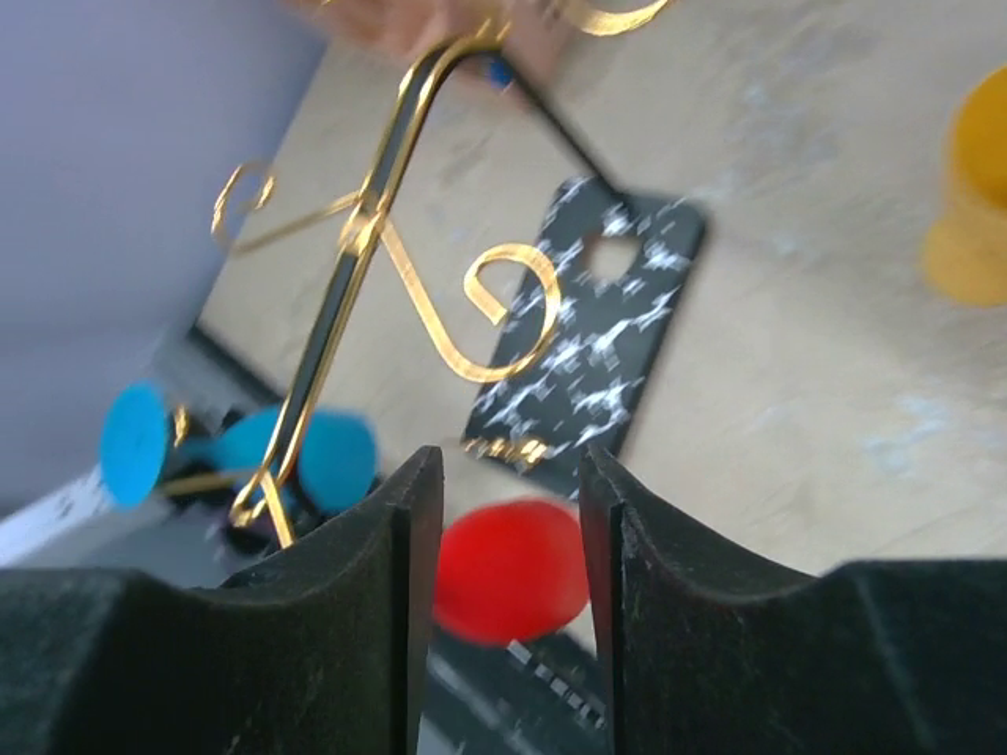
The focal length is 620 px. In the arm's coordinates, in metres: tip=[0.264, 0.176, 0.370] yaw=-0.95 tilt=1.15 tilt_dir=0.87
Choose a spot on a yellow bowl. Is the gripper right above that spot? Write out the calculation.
Yellow bowl: pixel (970, 213)
Going straight down, the gripper lands at: (754, 485)
Error right in the picture ≈ 0.135 m
Error up in the picture ≈ 0.130 m
Picture right, in the arm's axes = (cos(yaw), sin(yaw)) = (cos(-0.95), sin(-0.95)) = (0.582, -0.813)
Picture up, in the arm's axes = (-sin(yaw), cos(yaw)) = (0.813, 0.582)
Move = error right * picture right + error up * picture up = 0.135 * (0.582, -0.813) + 0.130 * (0.813, 0.582) = (0.184, -0.034) m
Target = tip + move = (0.264, 0.176) + (0.184, -0.034) = (0.448, 0.142) m
Distance to move = sqrt(0.184^2 + (-0.034)^2) = 0.187 m
Lined up (within 0.02 m)? 0.187 >= 0.02, so no
